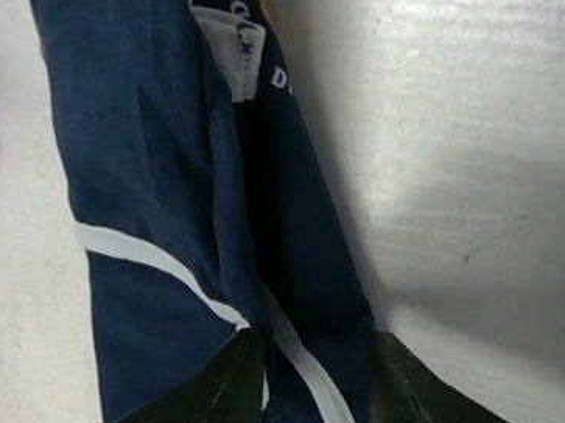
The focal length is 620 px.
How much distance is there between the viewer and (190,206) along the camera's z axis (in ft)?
0.49

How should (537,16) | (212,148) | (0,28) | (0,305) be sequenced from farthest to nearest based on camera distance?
(0,305), (0,28), (212,148), (537,16)

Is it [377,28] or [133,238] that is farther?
[133,238]

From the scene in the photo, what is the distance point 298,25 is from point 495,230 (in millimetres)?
69

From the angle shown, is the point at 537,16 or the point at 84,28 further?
the point at 84,28

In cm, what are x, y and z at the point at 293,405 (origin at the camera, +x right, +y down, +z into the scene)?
(0.3, 5.5, 17.0)

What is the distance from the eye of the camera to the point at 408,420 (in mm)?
84

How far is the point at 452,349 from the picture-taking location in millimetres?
157

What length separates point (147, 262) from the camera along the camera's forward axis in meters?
0.17

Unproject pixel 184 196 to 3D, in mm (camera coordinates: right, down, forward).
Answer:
(-24, -3, 150)

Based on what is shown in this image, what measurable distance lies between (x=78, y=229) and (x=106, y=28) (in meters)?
0.06

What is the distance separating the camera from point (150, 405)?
0.311ft

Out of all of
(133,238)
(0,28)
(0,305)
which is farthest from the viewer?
(0,305)

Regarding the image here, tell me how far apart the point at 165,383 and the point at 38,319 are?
0.09m

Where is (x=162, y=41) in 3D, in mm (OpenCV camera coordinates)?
(-26, -37, 140)

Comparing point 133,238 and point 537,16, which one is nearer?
point 537,16

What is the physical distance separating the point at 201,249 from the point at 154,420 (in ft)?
0.23

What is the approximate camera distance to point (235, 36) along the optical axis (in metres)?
0.15

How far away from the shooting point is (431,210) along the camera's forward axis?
0.15 meters

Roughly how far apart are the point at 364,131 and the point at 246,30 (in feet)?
0.12

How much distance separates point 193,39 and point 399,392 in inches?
3.46

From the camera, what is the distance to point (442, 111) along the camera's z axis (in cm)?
14.1

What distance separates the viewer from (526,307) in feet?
0.47
